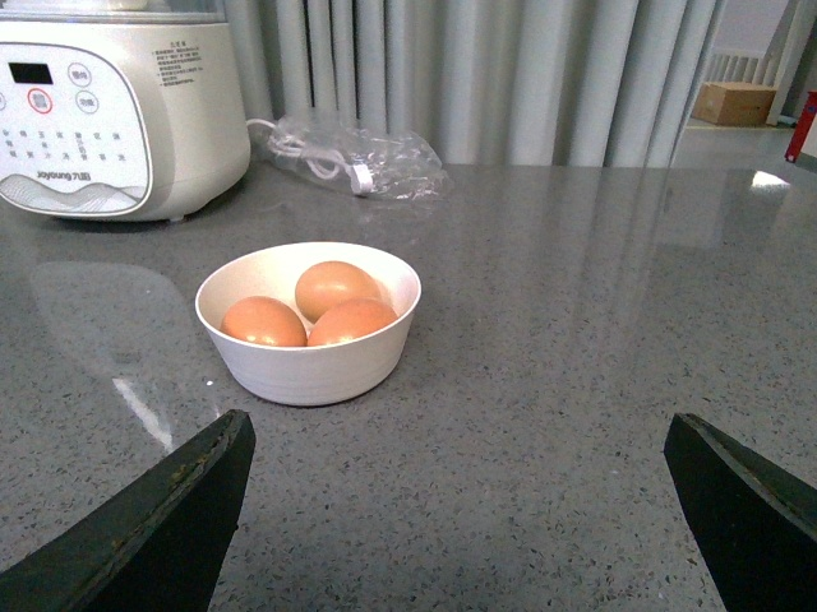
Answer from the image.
Q: how far forward along the approach axis is the bowl at (313, 364) relative to the finger tips
Use a full sentence.
A: The forward distance from the fingertips along the gripper's axis to the bowl at (313, 364) is 4.4 inches.
Q: can u tell if the bowl at (313, 364) is left or right of gripper
Use a full sentence.
A: With the gripper as reference, the bowl at (313, 364) sits to the left.
